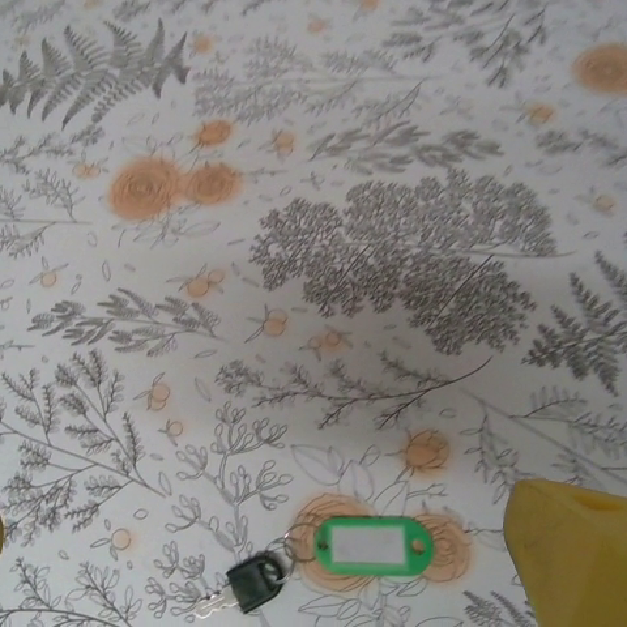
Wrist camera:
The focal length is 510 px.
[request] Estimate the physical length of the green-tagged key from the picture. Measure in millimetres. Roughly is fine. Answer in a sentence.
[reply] The object referred to as the green-tagged key is roughly 49 mm long.
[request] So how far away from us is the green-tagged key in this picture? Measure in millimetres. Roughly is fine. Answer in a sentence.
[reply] Along the camera's viewing axis, the green-tagged key is 216 mm out.
